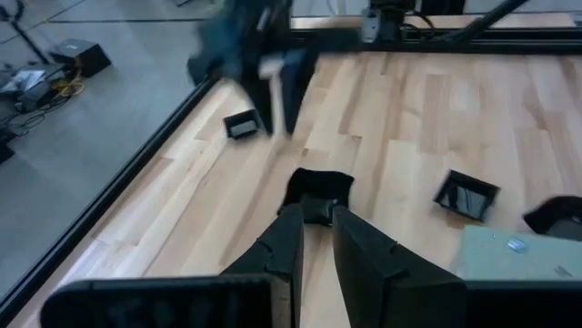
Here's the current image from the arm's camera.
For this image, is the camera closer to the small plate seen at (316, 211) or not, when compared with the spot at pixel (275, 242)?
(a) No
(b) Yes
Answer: (a) No
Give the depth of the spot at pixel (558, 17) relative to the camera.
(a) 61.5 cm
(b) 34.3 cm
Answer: (a) 61.5 cm
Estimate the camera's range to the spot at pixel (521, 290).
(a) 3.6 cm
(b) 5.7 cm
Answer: (a) 3.6 cm
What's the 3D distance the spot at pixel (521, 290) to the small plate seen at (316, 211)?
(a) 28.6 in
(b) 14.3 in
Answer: (b) 14.3 in
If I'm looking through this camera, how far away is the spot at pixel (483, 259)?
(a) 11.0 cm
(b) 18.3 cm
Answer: (b) 18.3 cm
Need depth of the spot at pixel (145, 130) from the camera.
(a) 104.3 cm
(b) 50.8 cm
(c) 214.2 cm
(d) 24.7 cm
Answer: (c) 214.2 cm
